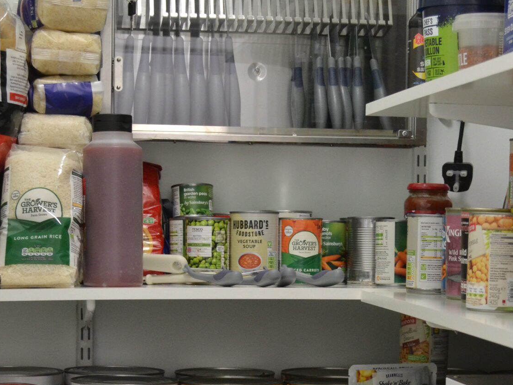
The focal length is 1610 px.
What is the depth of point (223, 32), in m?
2.16
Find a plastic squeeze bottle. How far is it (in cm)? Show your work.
Location: (114, 204)
Edge pixels: (112, 114), (115, 286)
Span in pixels = sqrt((115 - 112)**2 + (286 - 114)**2) = 172 px
Physical span ~ 21.3 cm
Distance from the camera = focal length * physical span / span in pixels = 1610 * 21.3 / 172 = 199.4 cm
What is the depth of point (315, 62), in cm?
216.2
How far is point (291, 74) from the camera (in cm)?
217.7
